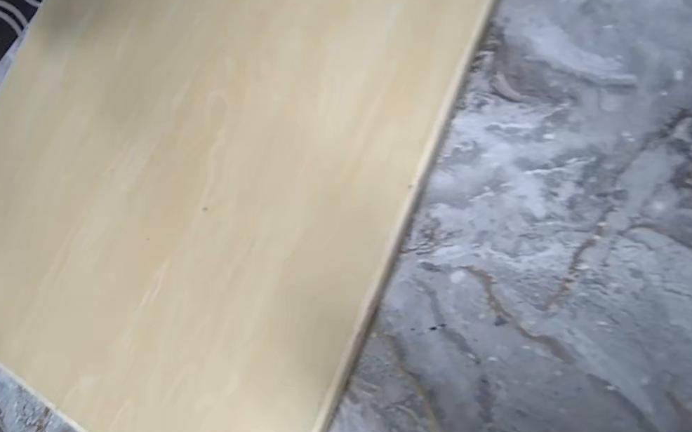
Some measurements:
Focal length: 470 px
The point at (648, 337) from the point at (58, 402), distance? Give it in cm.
25 centimeters.
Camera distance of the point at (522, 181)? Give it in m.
0.18 meters.
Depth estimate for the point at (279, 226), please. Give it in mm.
209 millimeters.
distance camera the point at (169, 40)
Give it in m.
0.28 meters.
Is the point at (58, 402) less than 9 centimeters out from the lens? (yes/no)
No.
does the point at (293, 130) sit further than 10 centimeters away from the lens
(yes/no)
Yes.
